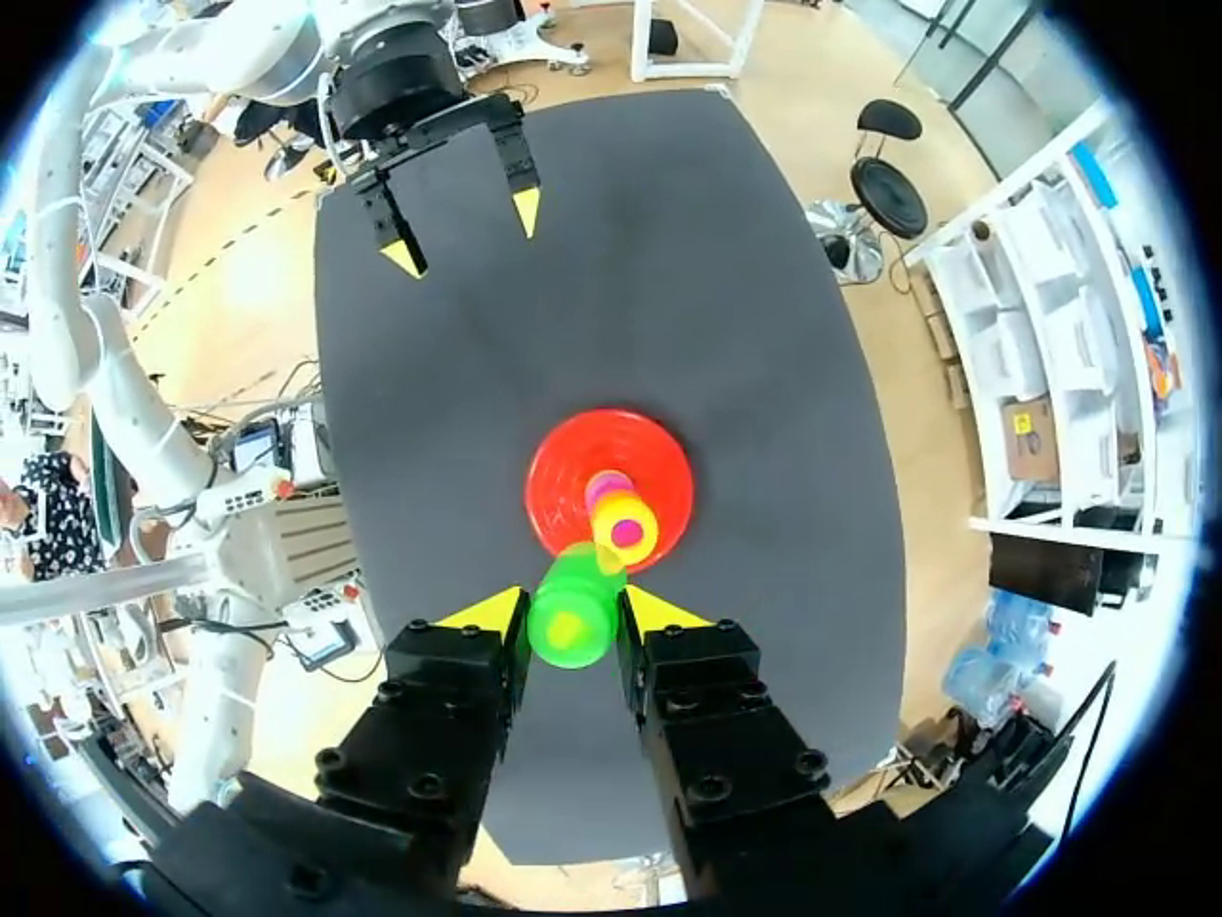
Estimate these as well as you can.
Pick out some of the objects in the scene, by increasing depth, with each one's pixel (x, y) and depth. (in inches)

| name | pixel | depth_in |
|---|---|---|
| red plate | [587, 444] | 15.8 |
| black stool | [884, 195] | 31.9 |

